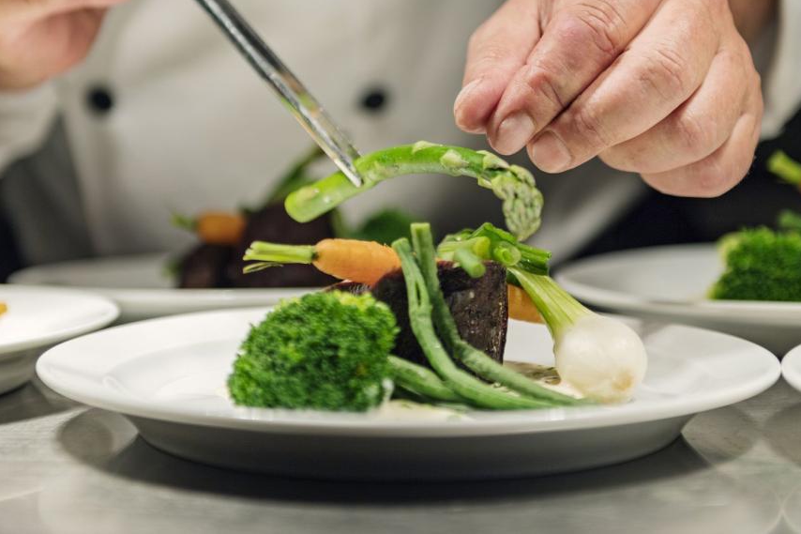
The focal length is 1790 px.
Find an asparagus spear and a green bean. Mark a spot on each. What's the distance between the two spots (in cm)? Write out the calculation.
Asparagus spear: pixel (429, 162), depth ≈ 69.4 cm
Green bean: pixel (461, 344), depth ≈ 64.7 cm
Offset across the image ≈ 6.6 cm
Depth offset = 69.4 - 64.7 = 4.7 cm
Straight-line distance = √(offset across the image² + depth offset²) = √(6.6² + 4.7²) = 8.1 cm
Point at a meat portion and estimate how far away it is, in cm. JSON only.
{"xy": [461, 301], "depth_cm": 66.2}
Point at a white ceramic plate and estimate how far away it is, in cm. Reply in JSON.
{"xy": [393, 442], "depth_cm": 57.6}
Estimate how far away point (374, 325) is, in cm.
62.2
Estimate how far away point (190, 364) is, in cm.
71.9
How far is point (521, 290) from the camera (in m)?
0.720
